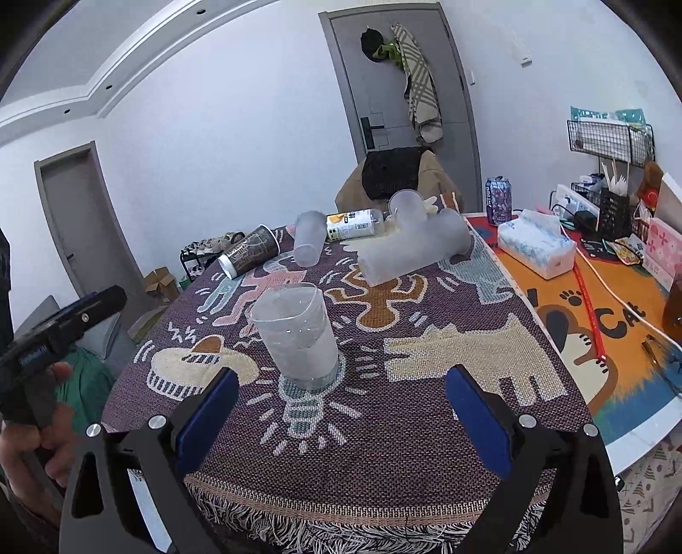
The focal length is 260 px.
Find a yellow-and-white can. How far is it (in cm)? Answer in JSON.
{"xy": [354, 224], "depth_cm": 59.0}
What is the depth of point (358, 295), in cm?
40.8
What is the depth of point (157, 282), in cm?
232.4
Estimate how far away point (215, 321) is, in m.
0.442
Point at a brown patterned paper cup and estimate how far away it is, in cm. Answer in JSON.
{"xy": [249, 252], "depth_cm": 57.8}
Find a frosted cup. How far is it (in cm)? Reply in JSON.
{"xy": [416, 252], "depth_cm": 40.3}
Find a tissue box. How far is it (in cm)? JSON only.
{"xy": [537, 245], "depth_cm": 33.2}
